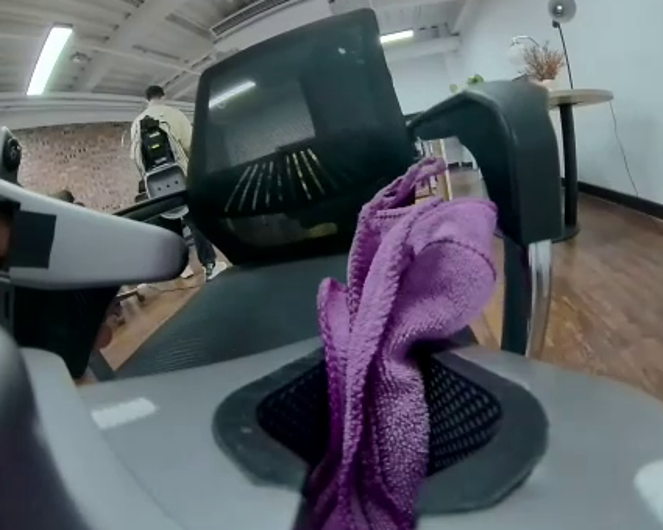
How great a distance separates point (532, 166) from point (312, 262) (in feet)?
1.31

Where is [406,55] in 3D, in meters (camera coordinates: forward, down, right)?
(3.030, -3.723, 1.192)

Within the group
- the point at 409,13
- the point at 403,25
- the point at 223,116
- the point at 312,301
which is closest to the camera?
the point at 312,301

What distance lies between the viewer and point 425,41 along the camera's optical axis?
279.6 cm

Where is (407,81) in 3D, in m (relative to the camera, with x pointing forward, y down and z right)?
(3.614, -3.619, 1.397)

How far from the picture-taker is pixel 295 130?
1.359 feet

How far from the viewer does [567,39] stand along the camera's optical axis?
2.271 ft

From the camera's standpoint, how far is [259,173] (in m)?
0.45

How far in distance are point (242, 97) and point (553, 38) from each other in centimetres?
246.1

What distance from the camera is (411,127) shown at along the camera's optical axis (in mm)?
304

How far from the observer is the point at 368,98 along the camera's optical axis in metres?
0.35

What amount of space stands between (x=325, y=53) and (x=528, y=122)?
49.7cm

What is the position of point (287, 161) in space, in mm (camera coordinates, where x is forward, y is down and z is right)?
(435, -198, -91)

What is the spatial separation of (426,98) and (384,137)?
485.5 cm

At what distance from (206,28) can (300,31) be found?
3.51 metres

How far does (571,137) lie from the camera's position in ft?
2.37

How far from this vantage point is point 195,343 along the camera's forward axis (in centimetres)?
32.1

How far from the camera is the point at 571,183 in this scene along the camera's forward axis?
32.85 inches

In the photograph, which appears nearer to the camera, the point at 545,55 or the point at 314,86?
the point at 314,86

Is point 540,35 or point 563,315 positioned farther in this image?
point 540,35

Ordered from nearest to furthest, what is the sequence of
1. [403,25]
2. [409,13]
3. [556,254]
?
[556,254] < [409,13] < [403,25]

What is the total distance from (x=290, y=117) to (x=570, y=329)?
96.6 centimetres

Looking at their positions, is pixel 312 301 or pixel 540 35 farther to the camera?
pixel 540 35
